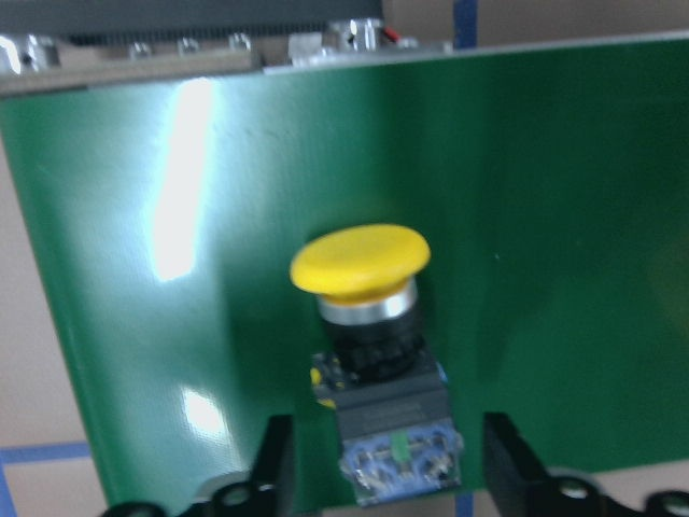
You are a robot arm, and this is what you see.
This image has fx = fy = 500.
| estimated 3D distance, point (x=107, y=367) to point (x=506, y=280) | 5.3 inches |
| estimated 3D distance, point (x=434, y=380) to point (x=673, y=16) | 7.6 inches |
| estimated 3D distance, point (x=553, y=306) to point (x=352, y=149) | 3.4 inches |
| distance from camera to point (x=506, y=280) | 6.5 inches |
